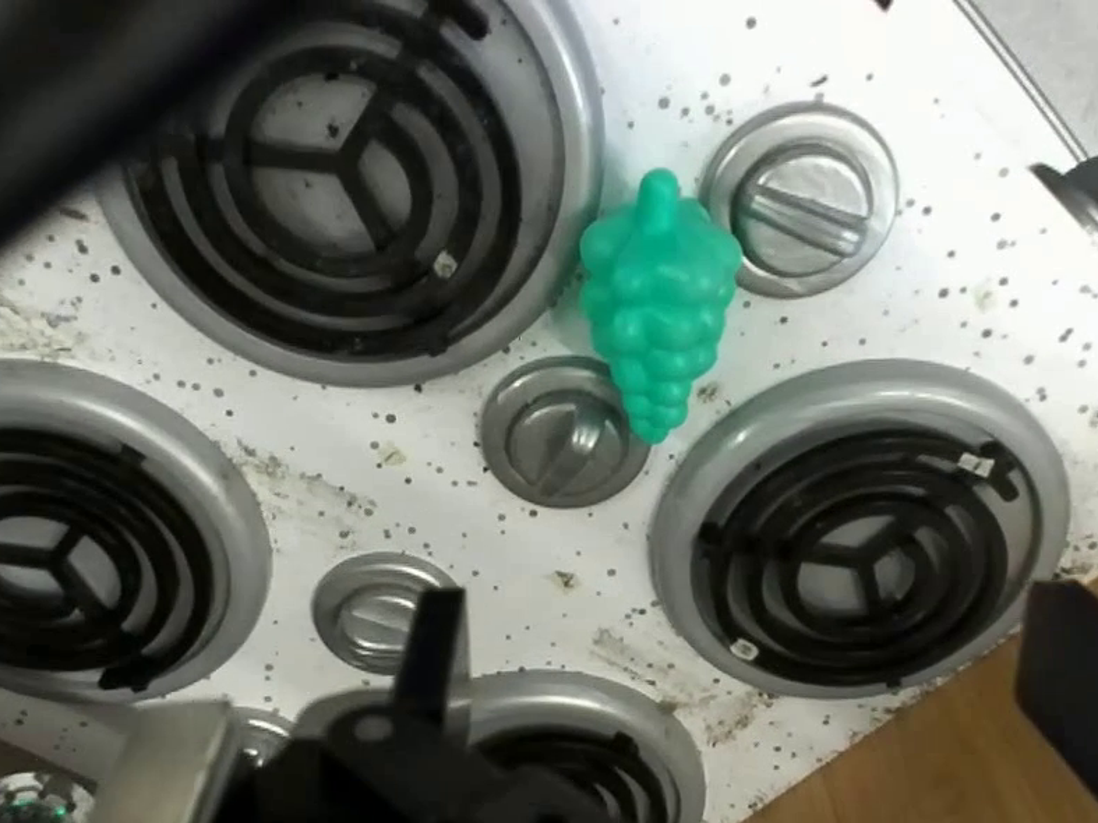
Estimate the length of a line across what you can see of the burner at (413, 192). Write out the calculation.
Physical size ~ 13.1 cm
Edges: (101, 192), (595, 192)
Size in the image = 595 - 101 = 494 px
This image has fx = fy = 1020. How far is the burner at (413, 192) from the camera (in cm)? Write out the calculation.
Depth = focal length * physical size / size in the image = 1020 * 13.1 / 494 = 27.0 cm
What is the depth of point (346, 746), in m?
0.109
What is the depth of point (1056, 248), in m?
0.279
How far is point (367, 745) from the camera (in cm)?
11.0
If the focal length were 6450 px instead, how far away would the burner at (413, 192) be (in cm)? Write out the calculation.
Depth = focal length * physical size / size in the image = 6450 * 13.1 / 494 = 171.0 cm
